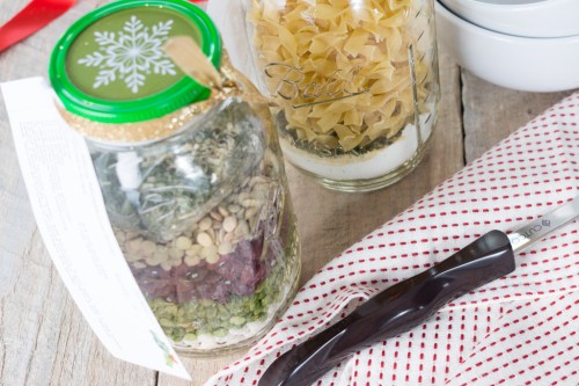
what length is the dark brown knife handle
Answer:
133 mm
